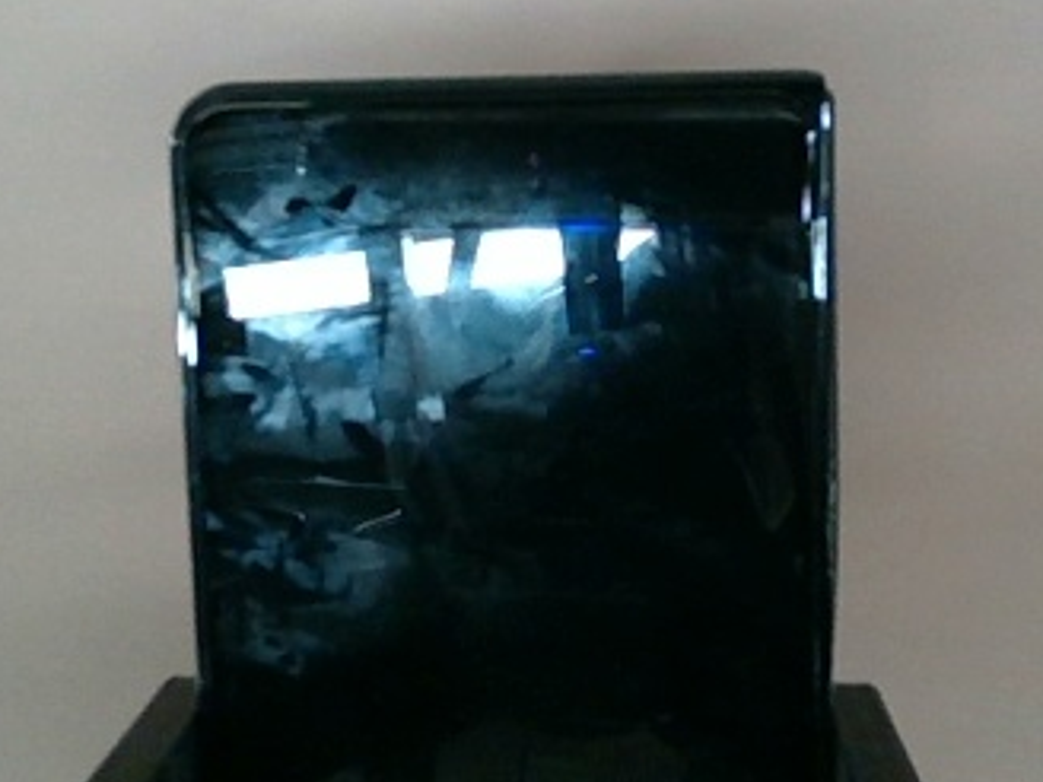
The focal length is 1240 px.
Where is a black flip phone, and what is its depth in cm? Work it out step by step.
Position in the image: (507, 341)
Edge pixels: (194, 550), (830, 540)
Size in the image = sqrt((830 - 194)**2 + (550 - 540)**2) = 636 px
Real size ~ 7.2 cm
Distance = focal length * real size / size in the image = 1240 * 7.2 / 636 = 14.0 cm
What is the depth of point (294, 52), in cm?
28.1
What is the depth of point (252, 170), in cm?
13.6
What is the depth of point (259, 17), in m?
0.278
